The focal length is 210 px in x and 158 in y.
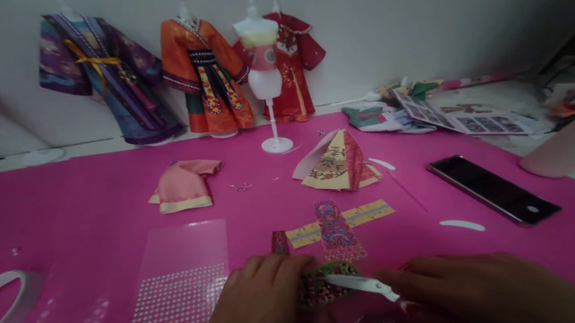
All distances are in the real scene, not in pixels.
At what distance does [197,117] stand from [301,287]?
0.40m

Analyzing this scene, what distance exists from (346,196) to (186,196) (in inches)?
9.06

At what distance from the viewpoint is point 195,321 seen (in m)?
0.18

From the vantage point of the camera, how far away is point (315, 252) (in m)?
0.23

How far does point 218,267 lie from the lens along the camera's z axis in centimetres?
22.1

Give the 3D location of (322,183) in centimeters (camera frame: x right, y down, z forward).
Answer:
(5.5, 4.5, 31.6)

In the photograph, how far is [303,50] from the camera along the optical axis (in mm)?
458

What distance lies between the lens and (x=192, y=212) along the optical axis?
290mm

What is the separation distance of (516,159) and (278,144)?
44.4cm

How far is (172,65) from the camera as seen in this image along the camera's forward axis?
34.8cm

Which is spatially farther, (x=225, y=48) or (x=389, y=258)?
(x=225, y=48)

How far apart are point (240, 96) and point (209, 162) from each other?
7.30 inches

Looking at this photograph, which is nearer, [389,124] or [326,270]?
[326,270]

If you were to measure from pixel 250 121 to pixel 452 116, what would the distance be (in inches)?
19.29

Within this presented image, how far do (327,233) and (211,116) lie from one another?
0.34m

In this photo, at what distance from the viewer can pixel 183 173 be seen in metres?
0.33

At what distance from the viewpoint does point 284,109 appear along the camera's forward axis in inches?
19.46

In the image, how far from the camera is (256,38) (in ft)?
0.88

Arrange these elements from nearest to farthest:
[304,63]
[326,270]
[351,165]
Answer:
[326,270] → [351,165] → [304,63]

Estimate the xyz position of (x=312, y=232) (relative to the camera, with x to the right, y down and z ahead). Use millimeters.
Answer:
(32, 120, 252)

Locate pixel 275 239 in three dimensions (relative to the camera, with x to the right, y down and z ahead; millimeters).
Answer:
(-14, 128, 248)

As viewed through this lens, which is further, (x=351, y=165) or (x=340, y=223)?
(x=351, y=165)

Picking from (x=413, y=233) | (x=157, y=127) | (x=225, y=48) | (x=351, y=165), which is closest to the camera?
(x=413, y=233)
